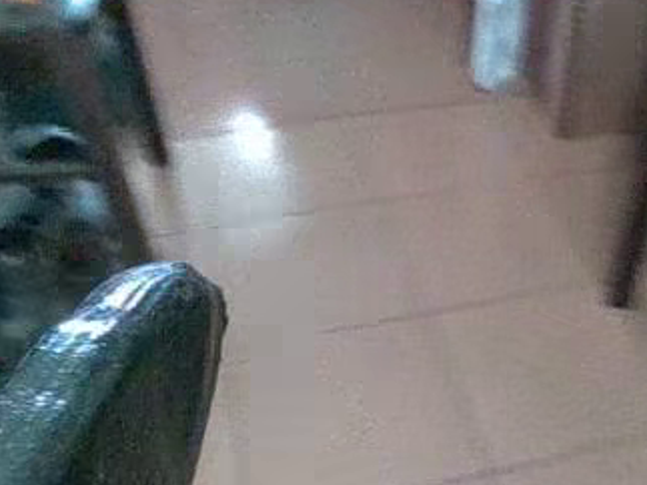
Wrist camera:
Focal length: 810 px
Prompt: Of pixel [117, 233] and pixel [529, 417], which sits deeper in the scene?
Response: pixel [117, 233]

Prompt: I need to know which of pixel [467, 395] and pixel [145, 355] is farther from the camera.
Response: pixel [467, 395]

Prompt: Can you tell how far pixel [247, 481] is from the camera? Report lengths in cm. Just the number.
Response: 94

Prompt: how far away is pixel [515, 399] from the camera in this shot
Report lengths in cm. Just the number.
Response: 97

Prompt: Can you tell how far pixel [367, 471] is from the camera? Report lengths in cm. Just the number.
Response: 93

